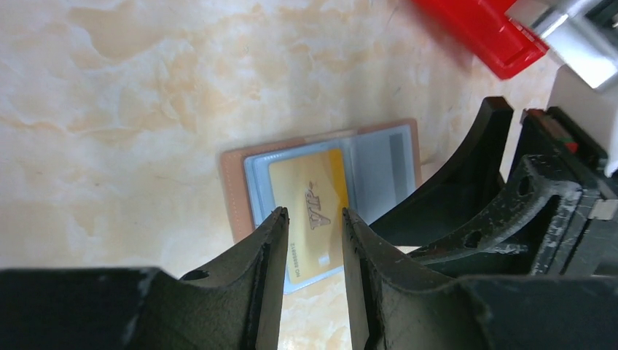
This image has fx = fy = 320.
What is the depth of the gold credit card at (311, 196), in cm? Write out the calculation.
Actual size ≈ 8.6 cm
Edge pixels: (304, 156), (326, 271)
Size in pixels = √((326 − 304)² + (271 − 156)²) = 117 px
Distance = focal length × actual size / size in pixels = 320 × 8.6 / 117 = 23.5 cm
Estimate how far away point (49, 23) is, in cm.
15.1
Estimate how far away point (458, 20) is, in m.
0.231
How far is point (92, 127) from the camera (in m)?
0.163
